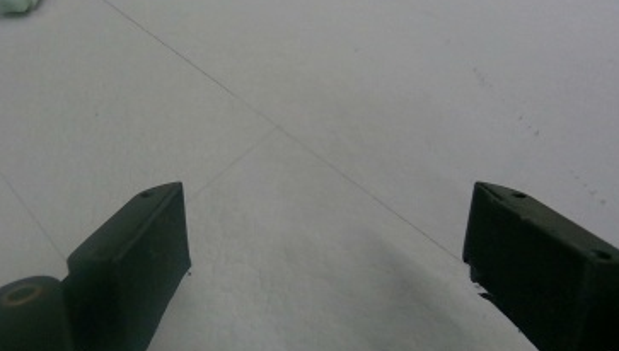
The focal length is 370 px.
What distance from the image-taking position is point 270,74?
17.8cm

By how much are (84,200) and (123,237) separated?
9.0cm

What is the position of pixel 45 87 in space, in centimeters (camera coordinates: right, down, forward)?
(-12.5, -4.2, 17.0)

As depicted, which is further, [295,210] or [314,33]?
[314,33]

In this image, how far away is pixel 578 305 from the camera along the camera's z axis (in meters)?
0.066

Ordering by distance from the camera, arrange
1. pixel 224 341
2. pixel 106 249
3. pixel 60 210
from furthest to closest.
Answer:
pixel 60 210 > pixel 224 341 > pixel 106 249

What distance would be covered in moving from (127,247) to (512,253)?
78 mm

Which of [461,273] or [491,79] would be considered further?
[491,79]

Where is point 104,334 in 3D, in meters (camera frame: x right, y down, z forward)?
(-0.036, 0.028, 0.063)

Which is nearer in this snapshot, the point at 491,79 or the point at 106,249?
the point at 106,249

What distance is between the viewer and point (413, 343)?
118 mm

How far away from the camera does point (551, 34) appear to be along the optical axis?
0.650ft

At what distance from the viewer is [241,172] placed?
149mm

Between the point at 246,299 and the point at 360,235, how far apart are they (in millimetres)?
46

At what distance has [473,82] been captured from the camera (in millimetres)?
178

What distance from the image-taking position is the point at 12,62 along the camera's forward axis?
178mm

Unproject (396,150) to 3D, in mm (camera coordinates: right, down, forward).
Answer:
(36, -10, 157)

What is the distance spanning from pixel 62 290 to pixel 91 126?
120 millimetres

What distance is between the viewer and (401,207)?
143mm

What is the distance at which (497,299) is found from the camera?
87mm

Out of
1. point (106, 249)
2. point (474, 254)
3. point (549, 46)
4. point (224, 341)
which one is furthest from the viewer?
point (549, 46)

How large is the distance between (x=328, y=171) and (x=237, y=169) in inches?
1.44

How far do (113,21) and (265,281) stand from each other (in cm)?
16.6
